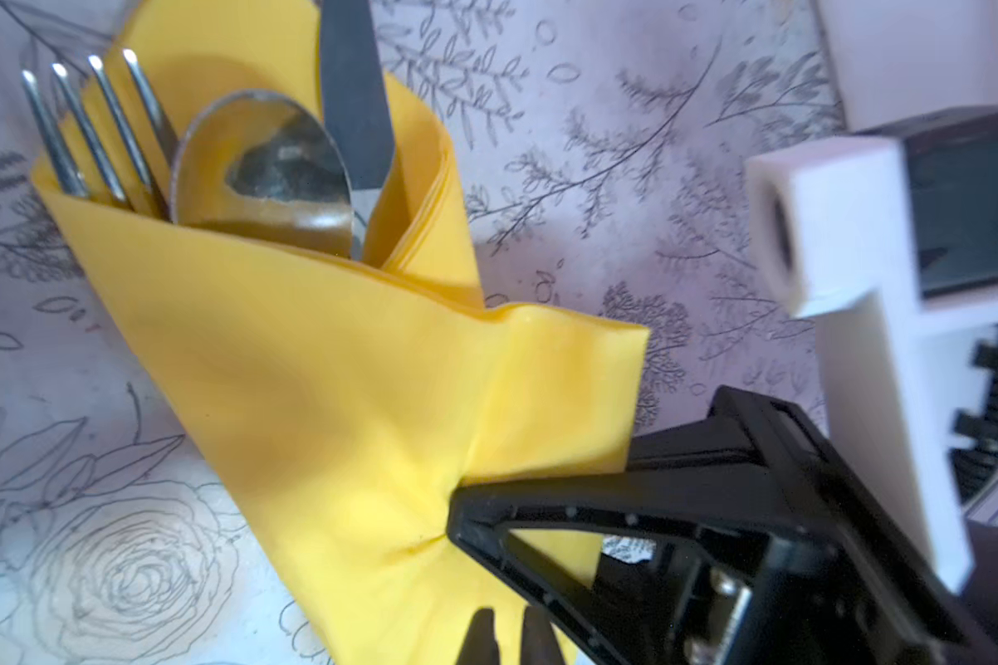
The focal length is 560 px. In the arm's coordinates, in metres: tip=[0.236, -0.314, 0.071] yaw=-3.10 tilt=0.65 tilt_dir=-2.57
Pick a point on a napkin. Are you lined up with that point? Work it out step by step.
Napkin: pixel (345, 378)
Where the gripper would land, going straight down: (394, 518)
Gap right in the image ≈ -0.012 m
Gap up in the image ≈ 0.035 m
Image right, in the arm's axes = (cos(yaw), sin(yaw)) = (cos(-3.10), sin(-3.10)) = (-0.999, -0.042)
Image up, in the arm's axes = (-sin(yaw), cos(yaw)) = (0.042, -0.999)
Move = gap right × image right + gap up × image up = -0.012 × (-0.999, -0.042) + 0.035 × (0.042, -0.999) = (0.013, -0.034) m
New position = tip + move = (0.236, -0.314) + (0.013, -0.034) = (0.249, -0.348) m
Length of the move = √(0.013² + (-0.034)²) = 0.036 m
Lined up (within 0.02 m)? 0.036 ≥ 0.02, so no
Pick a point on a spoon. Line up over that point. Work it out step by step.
Spoon: pixel (256, 171)
Where the gripper would land, going straight down: (394, 518)
Gap right in the image ≈ -0.027 m
Gap up in the image ≈ 0.074 m
Image right, in the arm's axes = (cos(yaw), sin(yaw)) = (cos(-3.10), sin(-3.10)) = (-0.999, -0.042)
Image up, in the arm's axes = (-sin(yaw), cos(yaw)) = (0.042, -0.999)
Move = gap right × image right + gap up × image up = -0.027 × (-0.999, -0.042) + 0.074 × (0.042, -0.999) = (0.030, -0.073) m
New position = tip + move = (0.236, -0.314) + (0.030, -0.073) = (0.266, -0.387) m
Length of the move = √(0.030² + (-0.073)²) = 0.079 m
Already lined up (within 0.02 m)? 0.079 ≥ 0.02, so no
